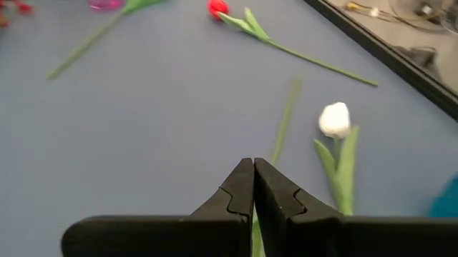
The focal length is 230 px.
Seen from the camera, the broad leaf seen at (232, 21) lies at a depth of 41cm.
The TCP must translate sideways to align with the stem seen at (76, 52), by 27cm left.
The stem seen at (76, 52) appears at a camera distance of 38cm.
In this image, the broad leaf seen at (232, 21) sits on the gripper's left.
Aiming the end effector at the broad leaf seen at (232, 21) requires, in the camera image, a move up.
The gripper, to aim squarely at the stem seen at (76, 52), must move in the image up.
